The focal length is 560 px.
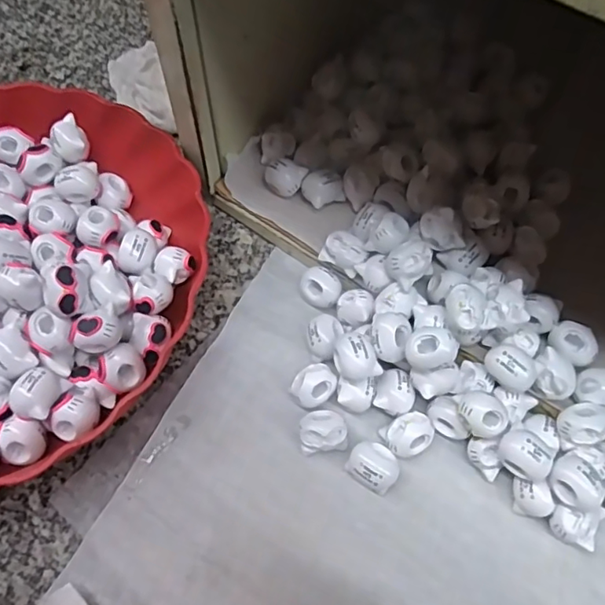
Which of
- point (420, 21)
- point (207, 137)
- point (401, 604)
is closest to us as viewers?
point (401, 604)

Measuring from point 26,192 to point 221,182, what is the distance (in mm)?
122

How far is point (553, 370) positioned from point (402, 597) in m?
0.135

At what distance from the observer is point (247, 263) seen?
1.163 feet

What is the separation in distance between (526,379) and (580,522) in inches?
2.84

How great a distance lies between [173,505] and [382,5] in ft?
1.225

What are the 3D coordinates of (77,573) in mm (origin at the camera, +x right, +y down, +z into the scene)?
(-110, 132, 271)

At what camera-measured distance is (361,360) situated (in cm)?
28.0

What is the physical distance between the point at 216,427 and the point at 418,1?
13.69 inches

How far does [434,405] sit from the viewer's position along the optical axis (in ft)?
0.976

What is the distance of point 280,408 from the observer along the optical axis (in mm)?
307

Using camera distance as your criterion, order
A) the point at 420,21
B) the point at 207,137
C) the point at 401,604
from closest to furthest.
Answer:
the point at 401,604, the point at 207,137, the point at 420,21

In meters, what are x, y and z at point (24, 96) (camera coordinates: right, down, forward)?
(-0.176, -0.131, 0.352)

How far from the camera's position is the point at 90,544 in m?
0.275

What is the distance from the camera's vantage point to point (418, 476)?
0.291 metres

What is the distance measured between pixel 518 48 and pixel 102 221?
12.59 inches

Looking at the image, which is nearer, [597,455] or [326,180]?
[597,455]

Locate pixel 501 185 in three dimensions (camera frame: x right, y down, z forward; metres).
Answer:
(0.121, -0.071, 0.338)

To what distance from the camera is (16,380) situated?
270mm

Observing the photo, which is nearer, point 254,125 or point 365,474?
point 365,474

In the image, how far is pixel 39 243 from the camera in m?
0.308

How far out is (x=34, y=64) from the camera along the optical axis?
0.442 m

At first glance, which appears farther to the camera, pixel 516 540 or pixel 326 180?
pixel 326 180
